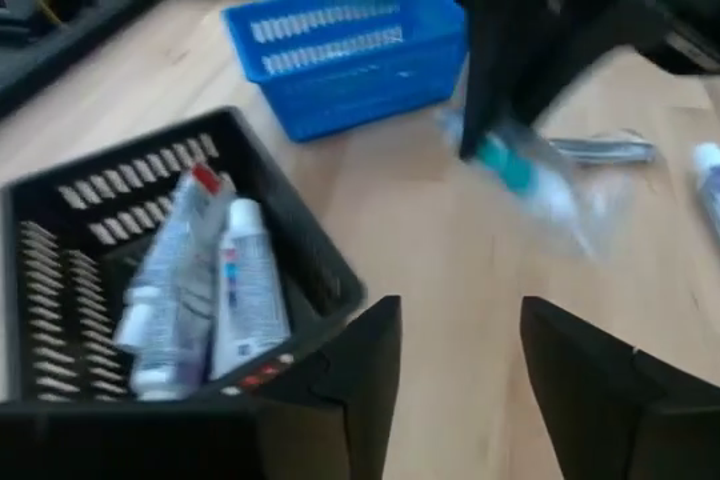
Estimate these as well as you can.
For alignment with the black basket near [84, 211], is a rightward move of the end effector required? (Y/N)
N

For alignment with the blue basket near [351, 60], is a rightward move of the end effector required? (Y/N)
N

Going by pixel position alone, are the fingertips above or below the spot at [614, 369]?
above

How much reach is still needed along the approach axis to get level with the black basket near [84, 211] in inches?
around 4.4 inches

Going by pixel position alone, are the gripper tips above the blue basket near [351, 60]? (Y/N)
N

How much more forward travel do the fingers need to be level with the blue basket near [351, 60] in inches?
around 7.4 inches

